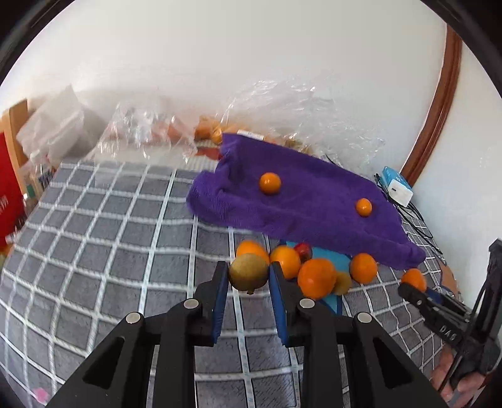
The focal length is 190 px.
The real width of the smooth egg-shaped orange fruit at pixel <269, 182> is roughly 3 centimetres.
Relative to the camera, the plastic bag at pixel <143, 131> sits at a depth of 27 centimetres.
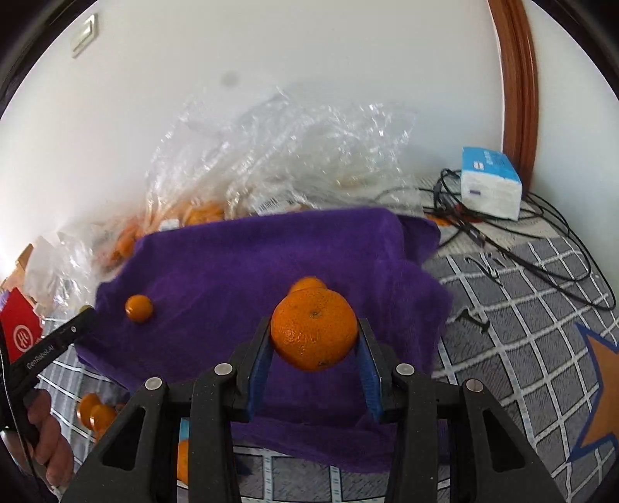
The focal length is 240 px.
The real width of the big orange at pixel <314, 322> is roughly 4 centimetres.
Relative to the camera, the big orange at pixel <314, 322> sits at a depth of 10 centimetres.
